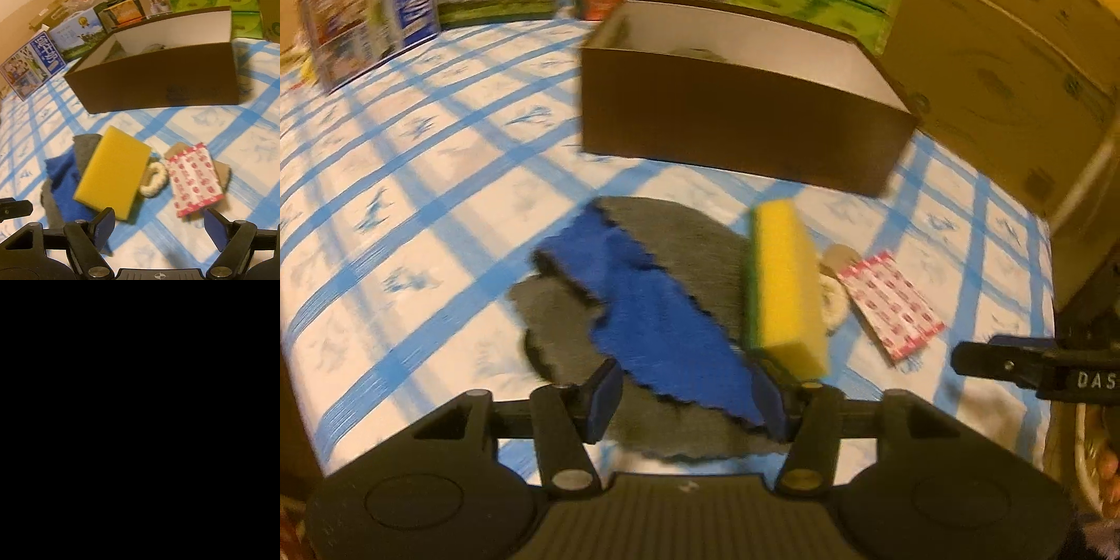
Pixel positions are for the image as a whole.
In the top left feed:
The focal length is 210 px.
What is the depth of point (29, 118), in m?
0.630
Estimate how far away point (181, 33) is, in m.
0.465
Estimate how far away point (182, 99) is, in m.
0.358
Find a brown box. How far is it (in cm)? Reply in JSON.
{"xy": [160, 86], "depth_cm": 34.6}
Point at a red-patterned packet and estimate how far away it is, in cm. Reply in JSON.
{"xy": [194, 178], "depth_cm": 24.6}
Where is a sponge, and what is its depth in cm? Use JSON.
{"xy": [113, 172], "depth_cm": 25.7}
